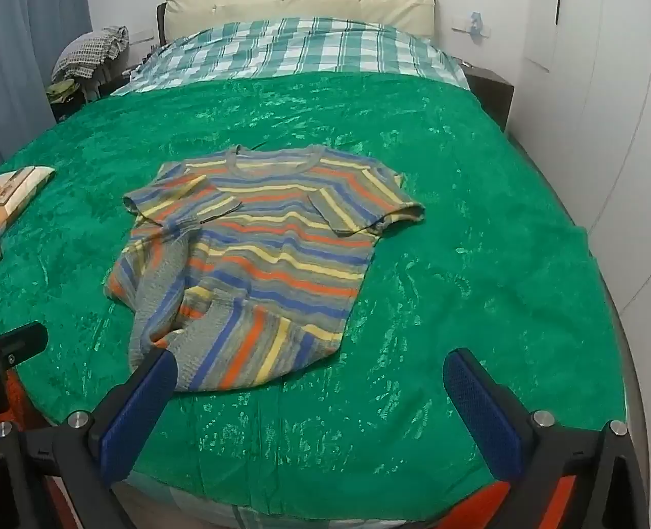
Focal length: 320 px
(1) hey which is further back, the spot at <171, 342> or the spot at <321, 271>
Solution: spot at <321, 271>
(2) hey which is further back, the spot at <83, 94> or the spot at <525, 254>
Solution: spot at <83, 94>
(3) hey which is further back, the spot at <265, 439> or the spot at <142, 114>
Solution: spot at <142, 114>
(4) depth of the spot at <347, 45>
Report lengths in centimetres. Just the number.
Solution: 120.0
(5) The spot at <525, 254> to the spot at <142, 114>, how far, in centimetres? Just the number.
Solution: 108.2
